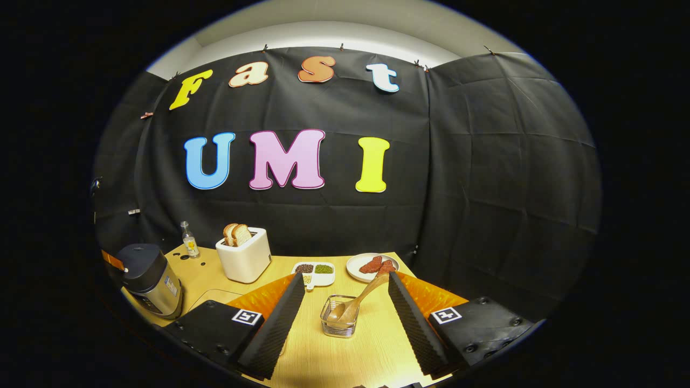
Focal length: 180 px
<question>Need to know if pixel (333, 138) is further from the camera than the light wooden spoon at (370, 288). Yes or no?</question>
<answer>Yes.</answer>
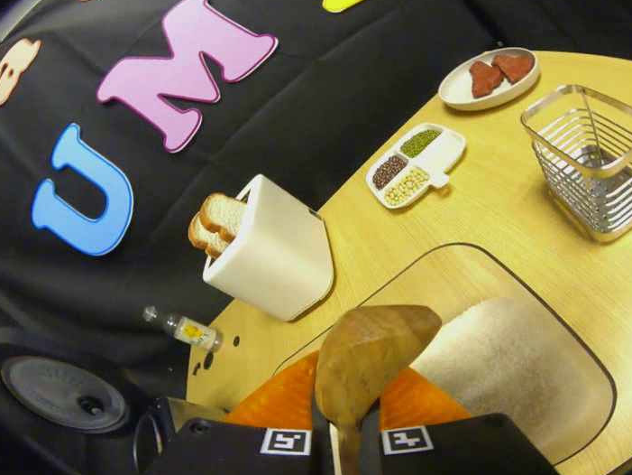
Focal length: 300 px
<question>Need to know if pixel (121, 108) is further from the camera than the light brown wooden spoon at (369, 357). Yes or no?</question>
<answer>Yes.</answer>
